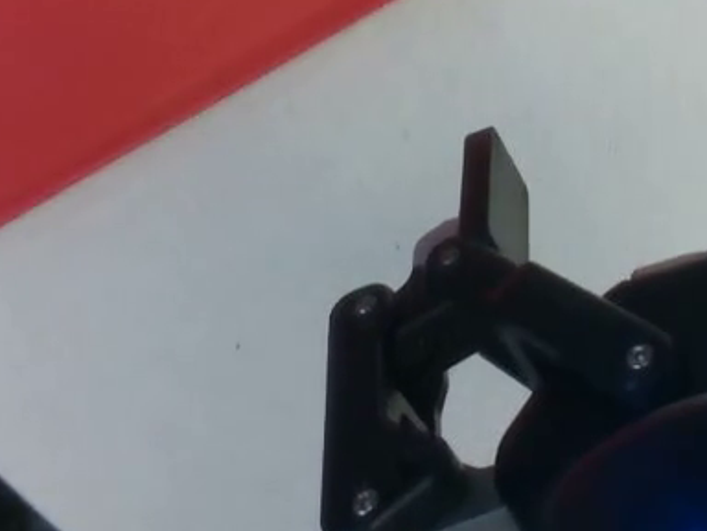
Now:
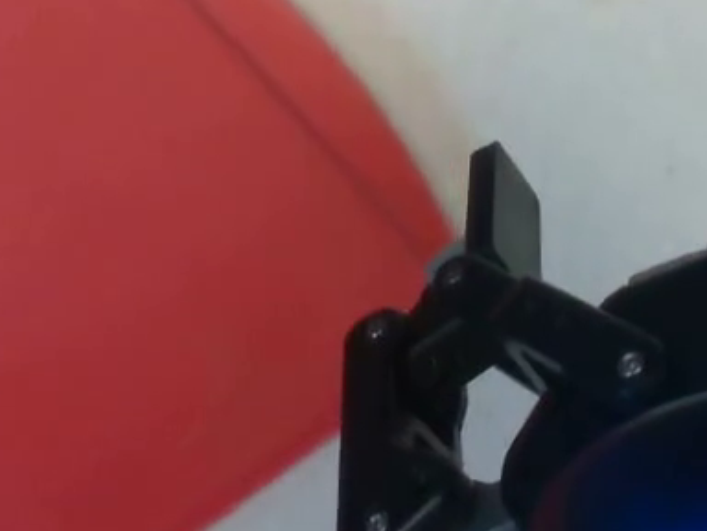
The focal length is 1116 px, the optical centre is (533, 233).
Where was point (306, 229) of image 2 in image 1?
out of view
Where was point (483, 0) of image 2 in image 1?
out of view
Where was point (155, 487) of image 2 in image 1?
[168, 55]
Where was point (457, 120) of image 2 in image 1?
out of view
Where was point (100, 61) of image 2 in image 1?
out of view
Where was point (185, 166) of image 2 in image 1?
out of view
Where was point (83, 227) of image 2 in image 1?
out of view
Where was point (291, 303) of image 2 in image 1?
out of view
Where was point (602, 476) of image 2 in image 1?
on the gripper
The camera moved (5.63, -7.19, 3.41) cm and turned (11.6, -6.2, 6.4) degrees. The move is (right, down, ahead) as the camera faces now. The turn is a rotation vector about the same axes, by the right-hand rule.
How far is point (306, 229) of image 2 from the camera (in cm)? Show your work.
Same point in image 1: out of view, so can't triangulate
Depth by eye ≈ 45.6 cm
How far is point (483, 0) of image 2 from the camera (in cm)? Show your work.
Same point in image 1: out of view, so can't triangulate
Depth by eye ≈ 42.1 cm
